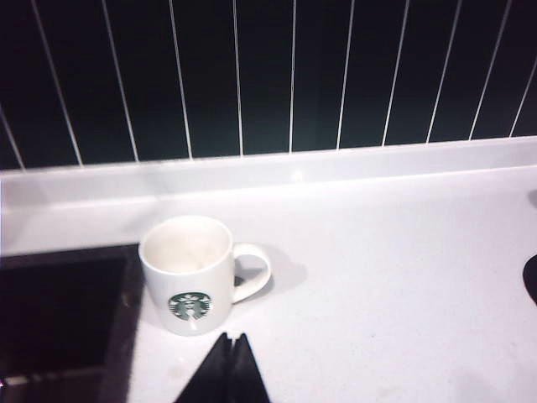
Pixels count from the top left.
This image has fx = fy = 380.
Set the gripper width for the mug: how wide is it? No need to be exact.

Roughly 10 cm

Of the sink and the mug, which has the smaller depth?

The mug

